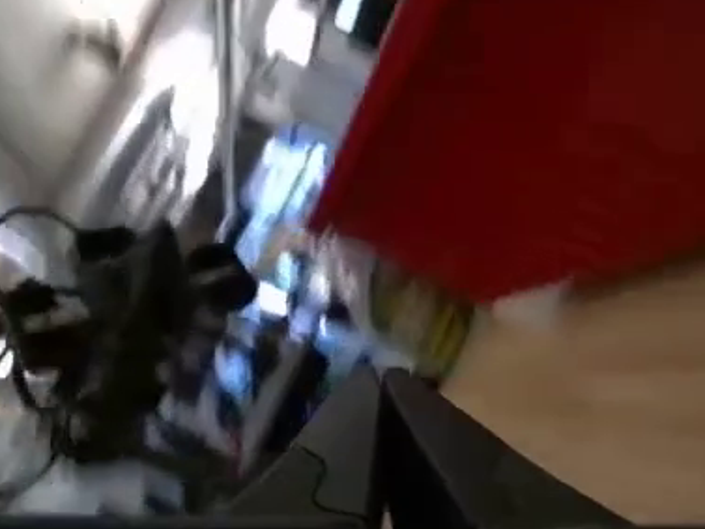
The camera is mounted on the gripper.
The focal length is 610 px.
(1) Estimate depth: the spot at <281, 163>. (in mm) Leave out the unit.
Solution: 5362
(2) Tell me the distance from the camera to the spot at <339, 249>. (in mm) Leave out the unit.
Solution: 736
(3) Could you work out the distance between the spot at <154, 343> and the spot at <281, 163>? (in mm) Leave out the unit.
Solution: 5014
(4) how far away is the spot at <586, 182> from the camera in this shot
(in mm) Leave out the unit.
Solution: 331
